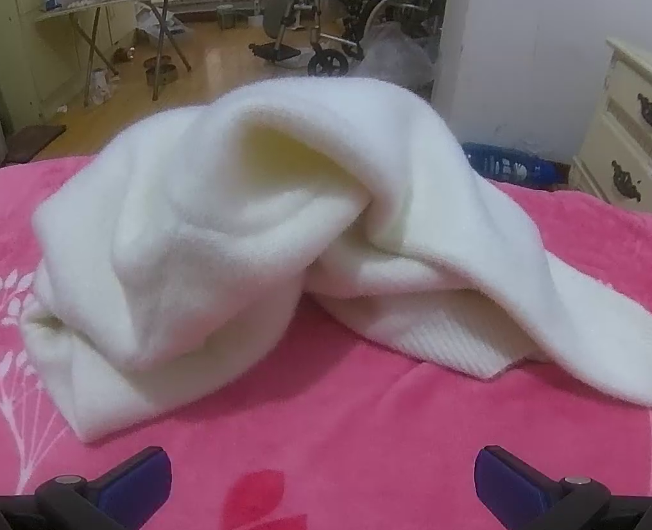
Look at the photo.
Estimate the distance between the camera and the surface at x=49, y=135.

It's roughly 5.1 ft from the lens.

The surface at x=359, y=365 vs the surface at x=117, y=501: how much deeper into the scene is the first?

The surface at x=359, y=365 is farther by 0.6 ft.

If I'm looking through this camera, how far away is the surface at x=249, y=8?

I'd say 8.1 ft.

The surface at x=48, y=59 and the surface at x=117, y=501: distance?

Around 6.7 ft.

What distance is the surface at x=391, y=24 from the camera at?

4.8 ft from the camera.

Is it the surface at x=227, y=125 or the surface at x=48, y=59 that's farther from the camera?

I think the surface at x=48, y=59.

